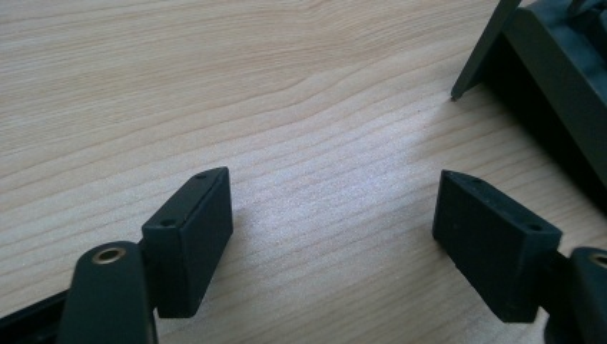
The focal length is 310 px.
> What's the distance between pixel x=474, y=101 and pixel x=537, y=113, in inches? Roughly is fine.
About 1in.
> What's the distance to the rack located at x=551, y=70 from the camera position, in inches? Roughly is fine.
The depth is 4in.
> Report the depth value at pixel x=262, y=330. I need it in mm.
Estimated at 93mm.
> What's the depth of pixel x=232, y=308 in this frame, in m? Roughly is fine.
Close to 0.10m.
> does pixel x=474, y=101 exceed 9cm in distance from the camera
Yes.
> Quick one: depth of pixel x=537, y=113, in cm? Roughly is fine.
It's 13cm away.
